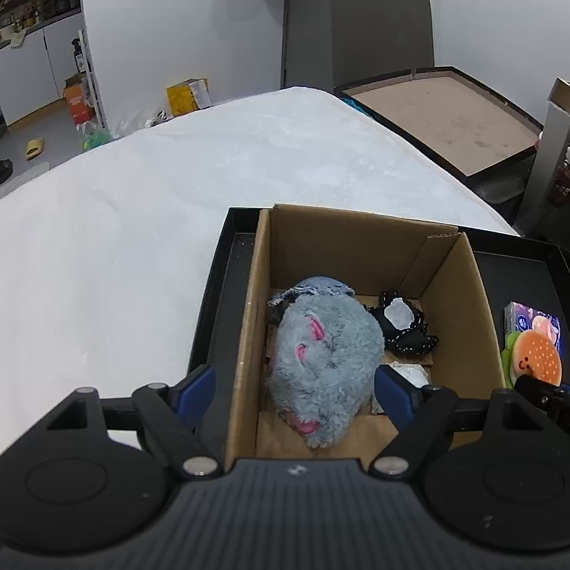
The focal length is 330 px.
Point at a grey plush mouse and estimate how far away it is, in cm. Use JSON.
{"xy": [326, 355], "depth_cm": 19.3}
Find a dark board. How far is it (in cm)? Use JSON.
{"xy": [382, 40], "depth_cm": 60.7}
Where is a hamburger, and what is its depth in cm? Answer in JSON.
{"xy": [535, 358], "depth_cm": 18.6}
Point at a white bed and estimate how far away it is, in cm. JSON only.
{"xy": [103, 246], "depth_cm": 33.3}
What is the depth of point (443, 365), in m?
0.230
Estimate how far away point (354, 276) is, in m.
0.270
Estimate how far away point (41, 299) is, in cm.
28.6
